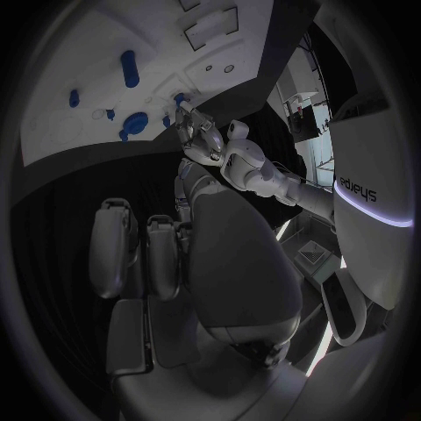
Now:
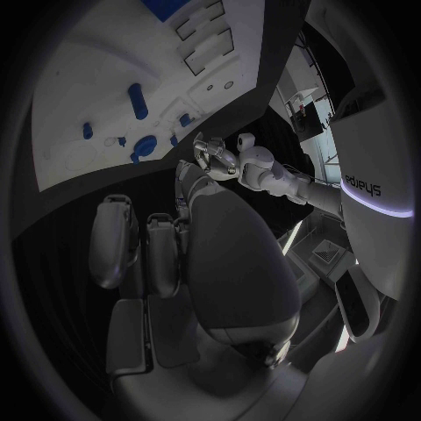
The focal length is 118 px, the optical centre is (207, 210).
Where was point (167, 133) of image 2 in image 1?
[160, 112]
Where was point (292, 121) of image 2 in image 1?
[289, 121]
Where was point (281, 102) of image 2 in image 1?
[280, 100]
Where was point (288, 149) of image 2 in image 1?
[282, 148]
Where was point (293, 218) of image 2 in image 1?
[282, 217]
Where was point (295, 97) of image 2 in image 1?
[294, 98]
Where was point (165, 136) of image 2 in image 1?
[157, 115]
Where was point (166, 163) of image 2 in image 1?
[157, 147]
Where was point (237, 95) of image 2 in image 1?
[236, 82]
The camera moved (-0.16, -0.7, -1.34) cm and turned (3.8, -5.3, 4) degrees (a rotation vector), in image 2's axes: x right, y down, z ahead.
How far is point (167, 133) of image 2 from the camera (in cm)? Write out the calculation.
Same point in image 1: (160, 112)
Lens distortion: too large to triangulate
Estimated depth ≈ 28.2 cm
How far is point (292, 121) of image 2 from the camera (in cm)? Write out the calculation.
Same point in image 1: (289, 121)
Lens distortion: too large to triangulate
Estimated depth ≈ 114.9 cm
